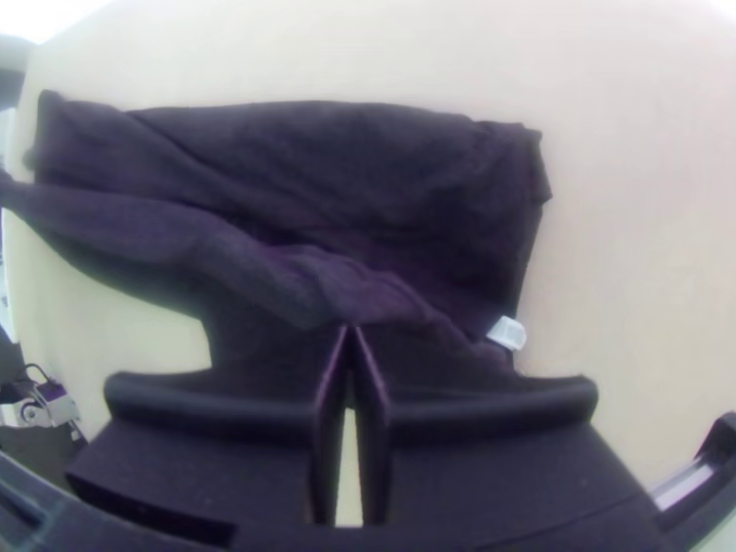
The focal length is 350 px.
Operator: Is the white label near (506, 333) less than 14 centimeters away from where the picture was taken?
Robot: No
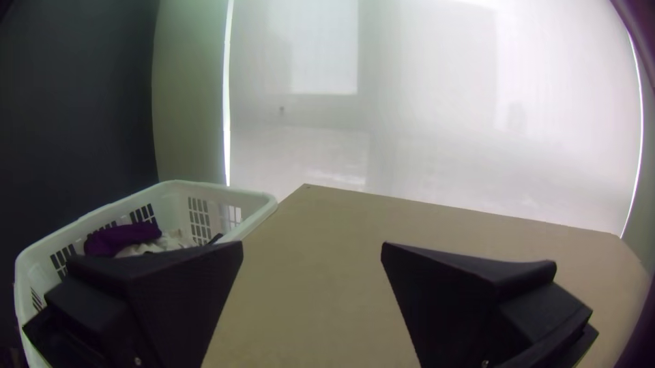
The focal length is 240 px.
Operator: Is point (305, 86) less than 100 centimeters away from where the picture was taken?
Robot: Yes
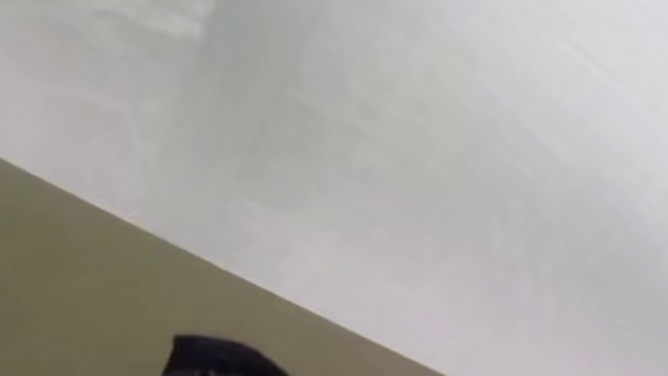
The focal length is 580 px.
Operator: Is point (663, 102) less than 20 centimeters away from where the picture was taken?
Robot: No
